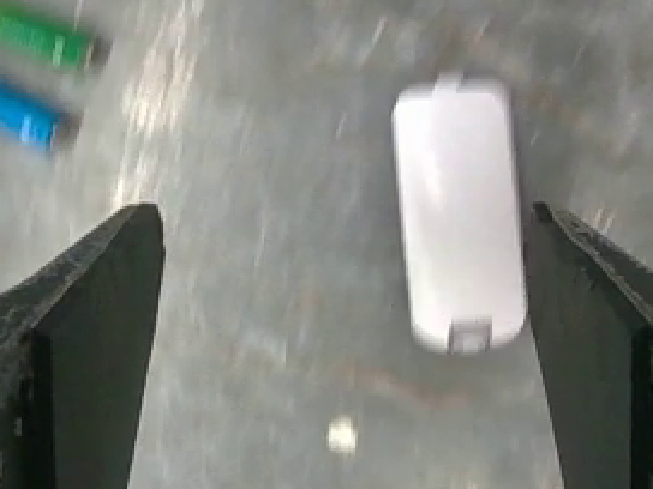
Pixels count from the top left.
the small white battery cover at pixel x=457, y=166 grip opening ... 2.8 centimeters
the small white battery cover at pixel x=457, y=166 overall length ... 6.6 centimeters
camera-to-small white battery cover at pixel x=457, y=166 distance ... 22.4 centimeters
